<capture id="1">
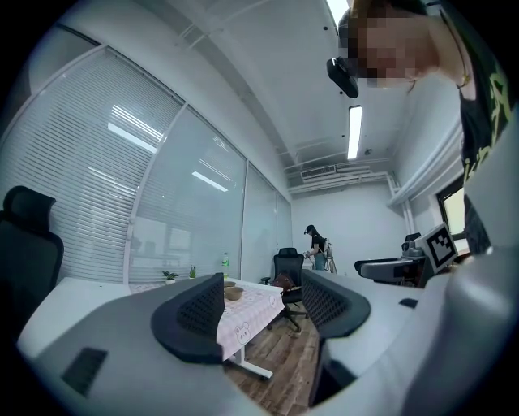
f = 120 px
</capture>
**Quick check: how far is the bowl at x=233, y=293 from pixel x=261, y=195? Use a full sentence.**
Between the bowl at x=233, y=293 and pixel x=261, y=195, the distance is 167 cm.

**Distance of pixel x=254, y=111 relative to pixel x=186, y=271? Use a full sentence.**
The vector from pixel x=186, y=271 to pixel x=254, y=111 has a length of 283 cm.

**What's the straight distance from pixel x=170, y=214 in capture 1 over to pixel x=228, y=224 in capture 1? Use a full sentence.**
As the crow flies, pixel x=170, y=214 in capture 1 to pixel x=228, y=224 in capture 1 is 62 cm.

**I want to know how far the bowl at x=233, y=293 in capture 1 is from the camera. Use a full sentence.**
The depth at the bowl at x=233, y=293 in capture 1 is 58 cm.

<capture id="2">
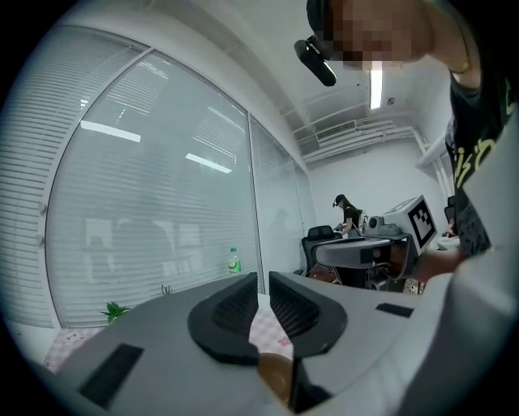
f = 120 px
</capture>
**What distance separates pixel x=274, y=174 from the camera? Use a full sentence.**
In this image, the depth of pixel x=274, y=174 is roughly 136 cm.

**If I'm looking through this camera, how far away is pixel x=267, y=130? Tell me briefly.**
The depth at pixel x=267, y=130 is 145 cm.

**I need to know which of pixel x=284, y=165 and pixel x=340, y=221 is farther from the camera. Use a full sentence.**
Between pixel x=284, y=165 and pixel x=340, y=221, the more distant from the lens is pixel x=340, y=221.

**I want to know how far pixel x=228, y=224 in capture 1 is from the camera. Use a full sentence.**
Pixel x=228, y=224 in capture 1 lies at roughly 131 cm from the camera.

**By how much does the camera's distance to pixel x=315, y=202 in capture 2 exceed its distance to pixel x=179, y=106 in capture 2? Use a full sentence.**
Measured from the camera, pixel x=315, y=202 in capture 2 sits behind pixel x=179, y=106 in capture 2 by 236 cm.

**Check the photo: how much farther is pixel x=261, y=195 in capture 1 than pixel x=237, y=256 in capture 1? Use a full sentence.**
The front-to-back separation from pixel x=237, y=256 in capture 1 back to pixel x=261, y=195 in capture 1 is 72 cm.

